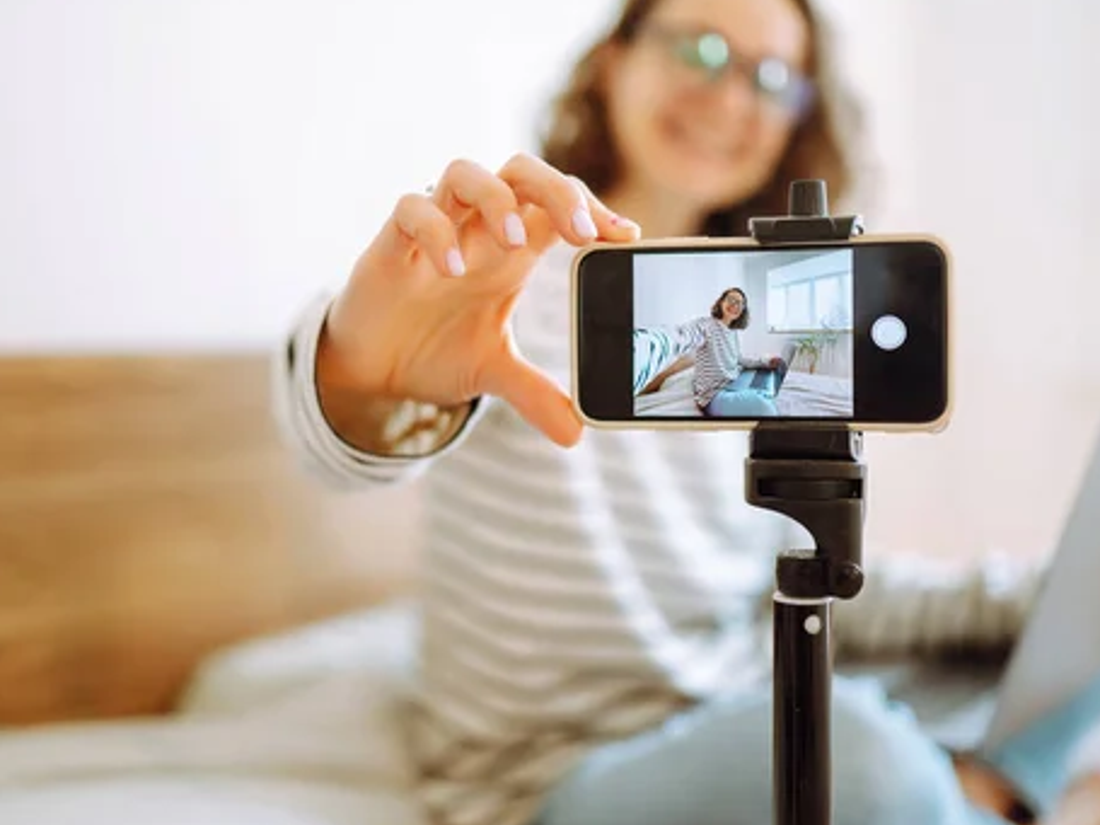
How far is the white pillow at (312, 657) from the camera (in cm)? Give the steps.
Edge pixels: (191, 678), (417, 639)
Actual size across the line of sight ≈ 20.1 cm
Apparent size = √((417 − 191)² + (678 − 639)²) = 229 px
Focal length ≈ 1290 px
Distance from the camera = focal length × actual size / apparent size = 1290 × 20.1 / 229 = 113.2 cm
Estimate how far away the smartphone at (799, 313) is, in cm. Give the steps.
Edge pixels: (572, 332), (949, 332)
Actual size across the line of sight ≈ 14.1 cm
Apparent size = 949 − 572 = 377 px
Distance from the camera = focal length × actual size / apparent size = 1290 × 14.1 / 377 = 48.2 cm
